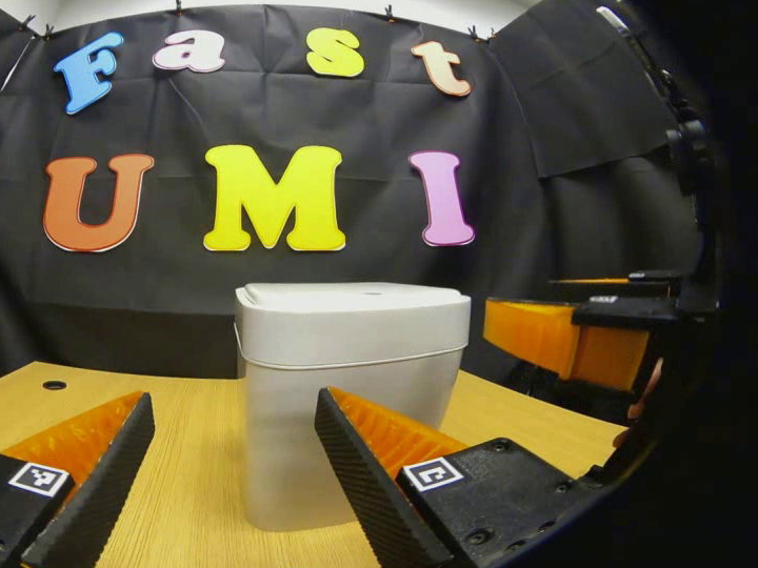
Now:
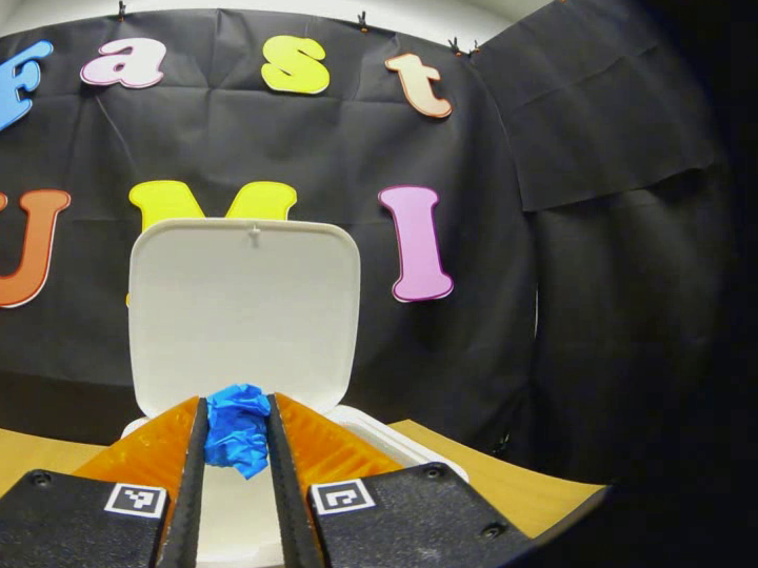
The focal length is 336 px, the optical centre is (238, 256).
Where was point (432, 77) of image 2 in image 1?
[452, 61]
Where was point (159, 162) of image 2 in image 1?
[228, 131]
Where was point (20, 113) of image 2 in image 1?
[101, 92]
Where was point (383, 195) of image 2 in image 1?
[413, 158]
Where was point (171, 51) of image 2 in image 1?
[228, 41]
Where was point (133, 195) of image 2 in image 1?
[208, 156]
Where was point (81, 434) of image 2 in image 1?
[158, 367]
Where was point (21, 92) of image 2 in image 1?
[99, 75]
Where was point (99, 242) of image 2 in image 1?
[181, 194]
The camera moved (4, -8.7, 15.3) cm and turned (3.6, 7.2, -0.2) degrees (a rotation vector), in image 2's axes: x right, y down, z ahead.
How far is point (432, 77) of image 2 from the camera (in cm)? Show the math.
In image 1: (452, 61)
Lens distortion: too large to triangulate
Depth ~ 72.6 cm
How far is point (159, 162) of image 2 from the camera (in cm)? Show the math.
In image 1: (228, 131)
Lens distortion: too large to triangulate
Depth ~ 67.4 cm
